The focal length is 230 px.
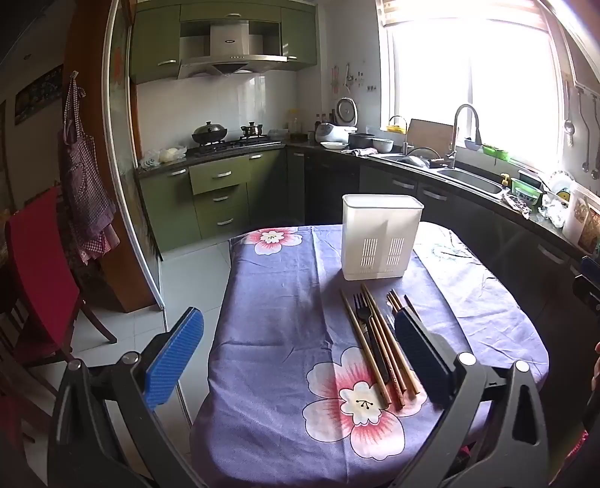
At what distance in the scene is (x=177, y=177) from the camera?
1539 mm

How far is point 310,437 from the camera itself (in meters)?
0.201

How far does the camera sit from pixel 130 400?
0.147ft

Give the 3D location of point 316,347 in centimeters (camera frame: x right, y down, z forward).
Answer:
(2.7, 15.1, 31.9)

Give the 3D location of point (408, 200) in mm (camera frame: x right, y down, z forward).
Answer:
(215, -89, 409)

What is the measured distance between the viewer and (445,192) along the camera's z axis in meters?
0.848

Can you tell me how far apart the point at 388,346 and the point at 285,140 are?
2.202m

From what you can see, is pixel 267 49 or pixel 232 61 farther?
pixel 267 49

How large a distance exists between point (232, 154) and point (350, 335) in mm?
1707

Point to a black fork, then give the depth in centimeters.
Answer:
[363, 306], 38.7 centimeters

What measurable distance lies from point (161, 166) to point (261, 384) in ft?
5.794

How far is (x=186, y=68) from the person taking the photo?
1.324 meters

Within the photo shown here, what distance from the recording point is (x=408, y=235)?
0.393 m

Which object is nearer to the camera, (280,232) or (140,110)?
(280,232)

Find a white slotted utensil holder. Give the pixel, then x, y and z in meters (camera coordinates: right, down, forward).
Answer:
(381,237), at (0.148, -0.016, 0.394)

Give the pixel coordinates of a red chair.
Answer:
(38, 263)

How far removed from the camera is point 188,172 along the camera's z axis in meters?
1.567

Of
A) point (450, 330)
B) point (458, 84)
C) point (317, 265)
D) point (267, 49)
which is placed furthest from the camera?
point (267, 49)

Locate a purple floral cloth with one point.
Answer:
[281,300]

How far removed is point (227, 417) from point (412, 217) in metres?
0.420

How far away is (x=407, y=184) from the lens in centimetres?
102.1
